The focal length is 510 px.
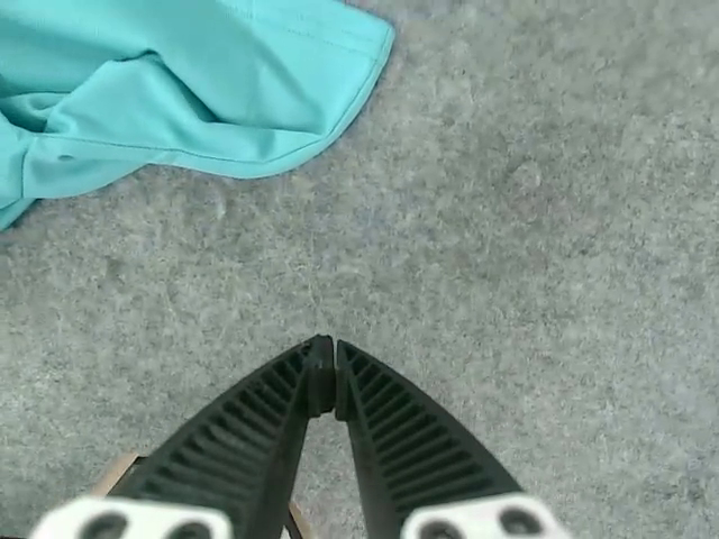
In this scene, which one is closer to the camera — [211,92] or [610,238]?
[211,92]

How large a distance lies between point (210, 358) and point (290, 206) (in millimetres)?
87

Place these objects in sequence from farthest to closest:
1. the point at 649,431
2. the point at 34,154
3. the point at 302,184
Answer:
the point at 649,431 → the point at 302,184 → the point at 34,154

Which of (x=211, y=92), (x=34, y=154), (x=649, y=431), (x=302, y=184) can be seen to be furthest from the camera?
(x=649, y=431)

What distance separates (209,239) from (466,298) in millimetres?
134

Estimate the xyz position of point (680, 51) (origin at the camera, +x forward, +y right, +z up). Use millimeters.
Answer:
(260, 159, 112)

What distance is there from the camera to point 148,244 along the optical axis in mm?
242

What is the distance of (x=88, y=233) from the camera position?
0.24m

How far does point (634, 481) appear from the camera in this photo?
0.30m

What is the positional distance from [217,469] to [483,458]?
46mm

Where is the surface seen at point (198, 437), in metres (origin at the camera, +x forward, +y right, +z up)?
(0.093, -0.031, -0.031)

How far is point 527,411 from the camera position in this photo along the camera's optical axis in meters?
0.29

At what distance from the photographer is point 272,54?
0.23m

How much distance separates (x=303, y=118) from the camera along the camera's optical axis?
0.24 metres

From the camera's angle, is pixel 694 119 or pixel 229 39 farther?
pixel 694 119

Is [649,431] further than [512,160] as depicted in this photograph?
Yes

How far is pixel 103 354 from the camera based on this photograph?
0.25 meters

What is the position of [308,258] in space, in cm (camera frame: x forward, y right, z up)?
(25.3, -3.1, 0.6)

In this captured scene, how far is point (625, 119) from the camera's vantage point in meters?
0.26

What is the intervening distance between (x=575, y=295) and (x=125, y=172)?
232 millimetres

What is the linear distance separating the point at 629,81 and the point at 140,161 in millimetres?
238

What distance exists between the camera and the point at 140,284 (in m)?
0.24
